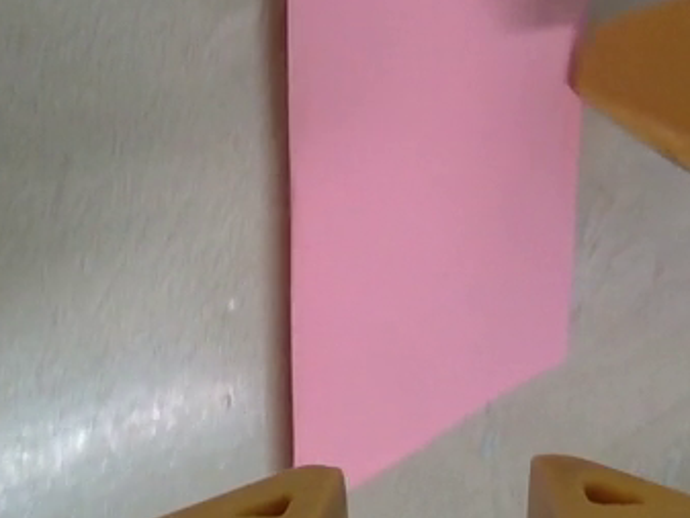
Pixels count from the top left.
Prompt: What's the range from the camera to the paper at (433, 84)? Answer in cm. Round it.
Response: around 17cm

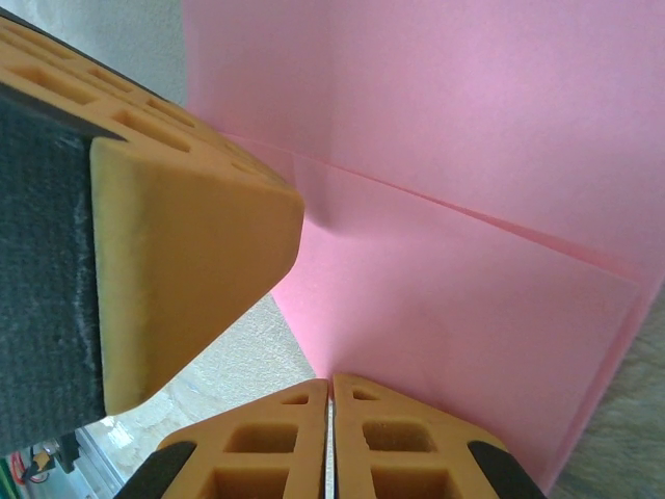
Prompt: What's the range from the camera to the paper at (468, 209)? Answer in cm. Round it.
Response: around 6cm

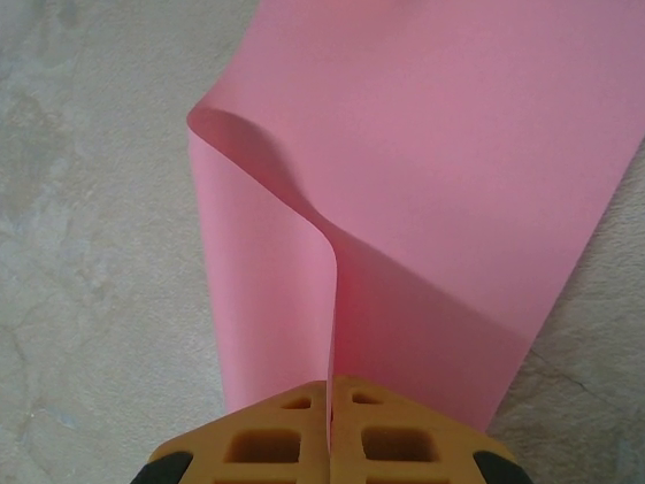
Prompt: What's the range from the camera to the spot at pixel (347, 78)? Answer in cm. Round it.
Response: around 10cm

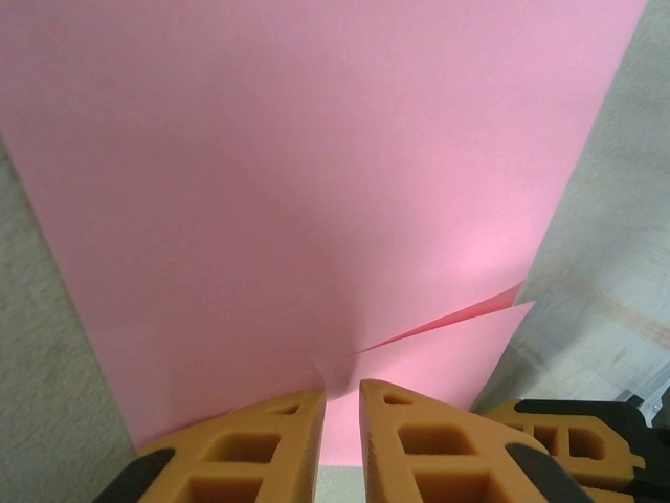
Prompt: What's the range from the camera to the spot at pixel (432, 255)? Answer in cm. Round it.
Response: around 9cm

